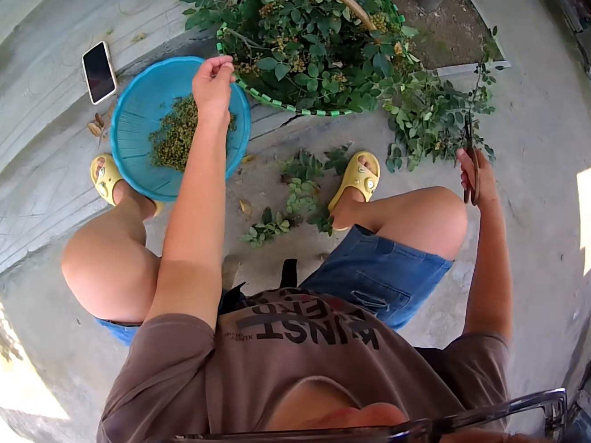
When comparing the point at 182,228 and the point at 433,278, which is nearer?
the point at 182,228

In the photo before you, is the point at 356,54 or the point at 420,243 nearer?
the point at 420,243

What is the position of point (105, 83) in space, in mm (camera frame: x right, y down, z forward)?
(-438, -342, 485)

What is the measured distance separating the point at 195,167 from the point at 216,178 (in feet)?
0.114

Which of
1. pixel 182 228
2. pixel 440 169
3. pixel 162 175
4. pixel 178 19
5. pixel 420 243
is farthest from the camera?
pixel 440 169

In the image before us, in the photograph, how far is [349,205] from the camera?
2.476ft

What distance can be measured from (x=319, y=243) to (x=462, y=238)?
52.9cm

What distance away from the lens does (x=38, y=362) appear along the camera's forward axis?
3.093 feet

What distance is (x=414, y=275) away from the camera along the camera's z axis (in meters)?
0.410

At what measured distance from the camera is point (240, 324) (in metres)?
0.295

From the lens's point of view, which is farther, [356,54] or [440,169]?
[440,169]

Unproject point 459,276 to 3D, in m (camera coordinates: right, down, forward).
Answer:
(0.670, 0.212, 0.957)

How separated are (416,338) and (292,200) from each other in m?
0.736

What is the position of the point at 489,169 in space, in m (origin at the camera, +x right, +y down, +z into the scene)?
(0.355, -0.093, 0.403)

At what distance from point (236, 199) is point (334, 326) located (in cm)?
62.1

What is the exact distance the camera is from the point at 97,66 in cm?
46.8

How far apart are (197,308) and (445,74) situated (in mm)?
1051

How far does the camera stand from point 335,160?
85.8 cm

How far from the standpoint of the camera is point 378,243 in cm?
47.1

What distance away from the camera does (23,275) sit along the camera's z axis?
0.848m

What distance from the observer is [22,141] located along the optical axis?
1.592ft

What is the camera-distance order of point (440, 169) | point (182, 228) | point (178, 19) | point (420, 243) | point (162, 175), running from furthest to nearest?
point (440, 169) > point (162, 175) > point (178, 19) > point (420, 243) > point (182, 228)

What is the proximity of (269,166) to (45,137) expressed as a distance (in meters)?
0.715
